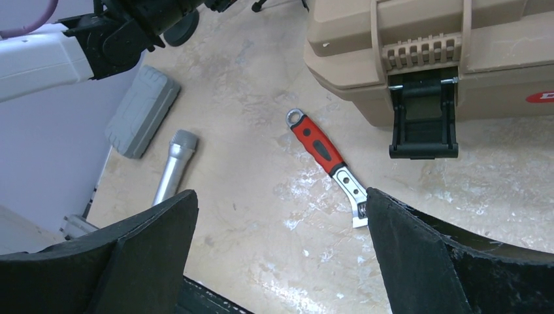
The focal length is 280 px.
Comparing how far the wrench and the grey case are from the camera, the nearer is the wrench.
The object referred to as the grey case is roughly 0.197 meters long.
